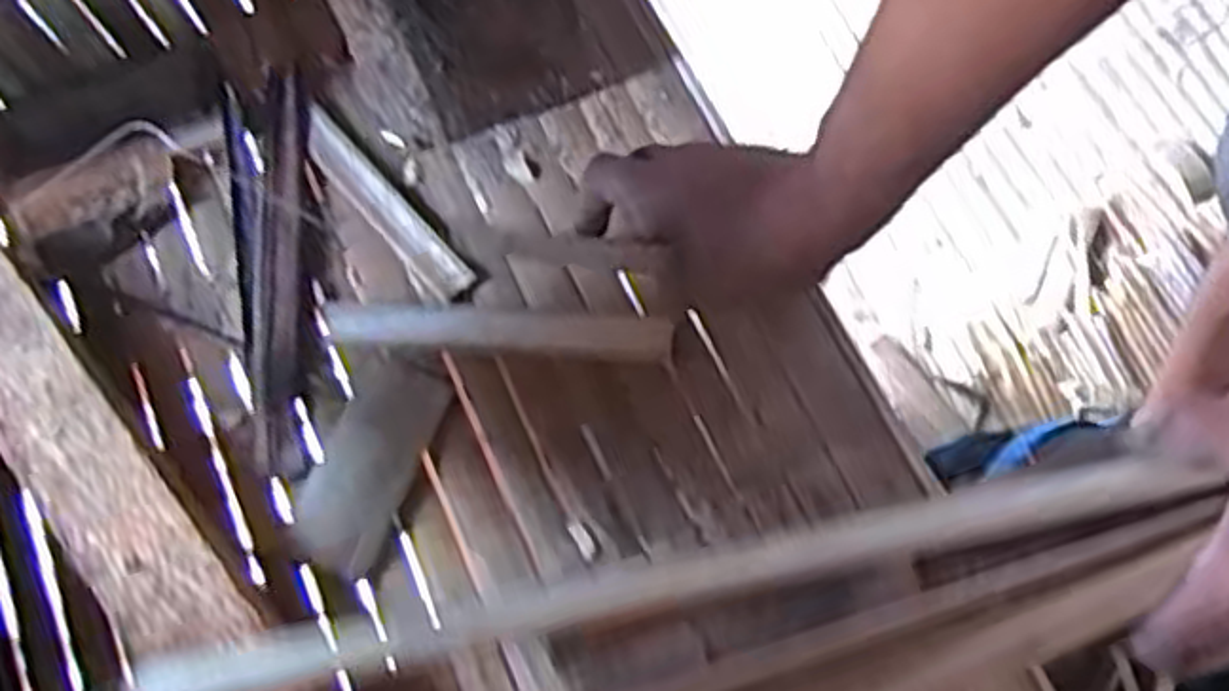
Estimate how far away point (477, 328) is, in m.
0.603
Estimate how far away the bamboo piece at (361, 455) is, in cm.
58.4
